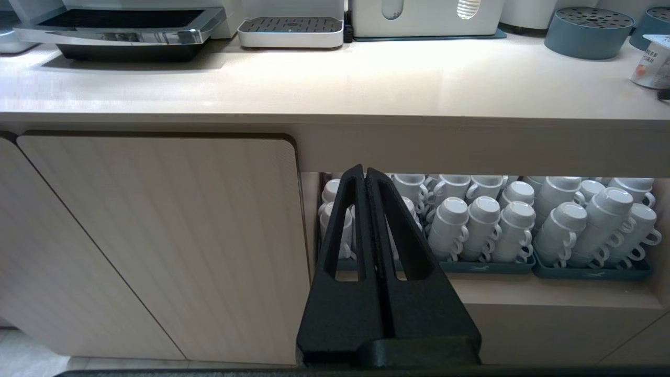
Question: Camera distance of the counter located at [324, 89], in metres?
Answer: I'd estimate 0.503m.

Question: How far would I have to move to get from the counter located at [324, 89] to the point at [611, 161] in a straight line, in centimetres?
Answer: Close to 42.8cm.

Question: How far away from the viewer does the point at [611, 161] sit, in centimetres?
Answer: Somewhere near 48.9cm.

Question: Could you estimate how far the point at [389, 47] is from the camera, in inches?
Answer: About 24.6in.

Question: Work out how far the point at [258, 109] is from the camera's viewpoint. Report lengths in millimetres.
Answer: Depth: 458mm.

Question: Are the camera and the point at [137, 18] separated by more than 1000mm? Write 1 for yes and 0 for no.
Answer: 0

